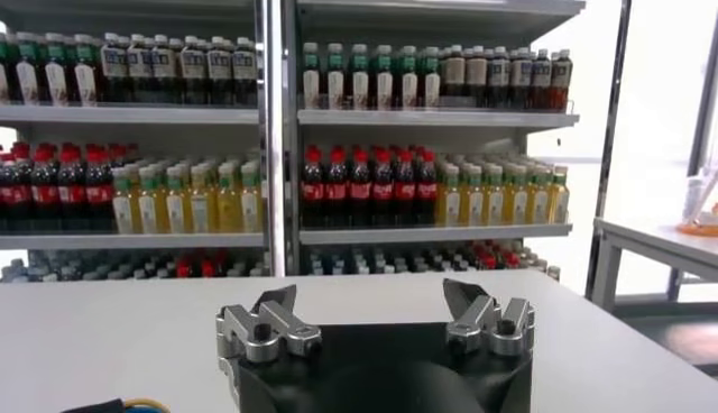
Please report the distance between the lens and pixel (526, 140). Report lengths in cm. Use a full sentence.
Relative to the camera, pixel (526, 140) sits at a depth of 151.8 centimetres.
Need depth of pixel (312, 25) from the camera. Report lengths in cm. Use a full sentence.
In this image, the depth of pixel (312, 25) is roughly 125.9 centimetres.
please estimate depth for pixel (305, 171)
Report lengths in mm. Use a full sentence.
From where the picture was taken, pixel (305, 171) is about 1113 millimetres away.
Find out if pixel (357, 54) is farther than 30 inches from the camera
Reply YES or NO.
YES.
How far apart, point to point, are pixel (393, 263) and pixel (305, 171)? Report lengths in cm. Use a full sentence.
The direct distance between pixel (393, 263) and pixel (305, 171) works out to 46.2 centimetres.
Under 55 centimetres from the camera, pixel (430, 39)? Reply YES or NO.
NO.
